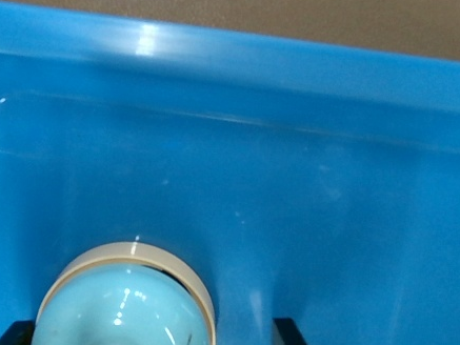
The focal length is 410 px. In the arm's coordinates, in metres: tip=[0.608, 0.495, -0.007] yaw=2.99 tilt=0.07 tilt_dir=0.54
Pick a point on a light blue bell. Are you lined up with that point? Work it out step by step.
Light blue bell: pixel (122, 344)
Where the gripper would land: (153, 327)
Offset right in the image ≈ -0.004 m
Offset up in the image ≈ 0.019 m, ignoring height (the point only appears below the landing spot because of the viewpoint)
Image right, in the arm's axes = (cos(yaw), sin(yaw)) = (cos(2.99), sin(2.99)) = (-0.989, 0.151)
Image up, in the arm's axes = (-sin(yaw), cos(yaw)) = (-0.151, -0.989)
Move = offset right × image right + offset up × image up = -0.004 × (-0.989, 0.151) + 0.019 × (-0.151, -0.989) = (0.001, -0.019) m
New position = tip + move = (0.608, 0.495) + (0.001, -0.019) = (0.609, 0.476) m
Distance to move = √(0.001² + (-0.019)²) = 0.019 m
Lined up (within 0.02 m)? 0.019 < 0.02, so yes
